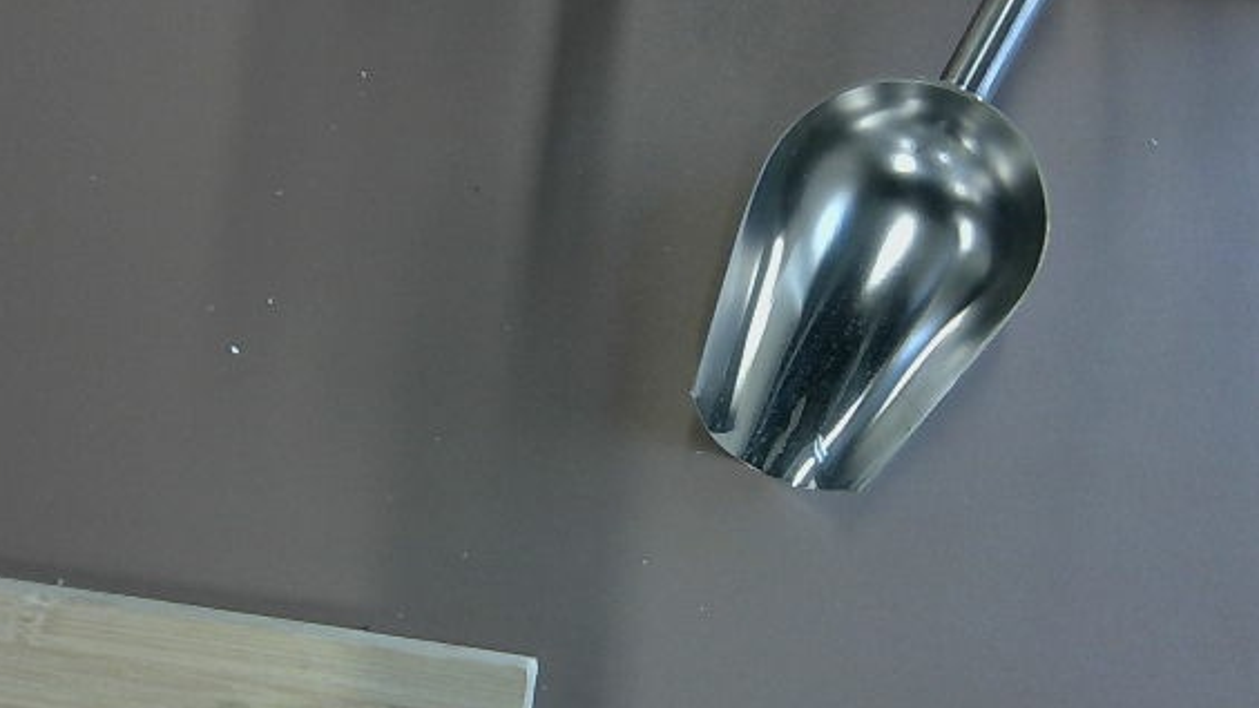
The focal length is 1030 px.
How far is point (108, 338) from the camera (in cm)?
40.6
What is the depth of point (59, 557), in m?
0.398
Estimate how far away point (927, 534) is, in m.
0.377
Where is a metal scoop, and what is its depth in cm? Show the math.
Location: (887, 251)
Edge pixels: (849, 89), (1044, 246)
Size in the image = √((1044 − 849)² + (246 − 89)²) = 250 px
True size ≈ 8.3 cm
Distance = focal length × true size / size in the image = 1030 × 8.3 / 250 = 34.2 cm
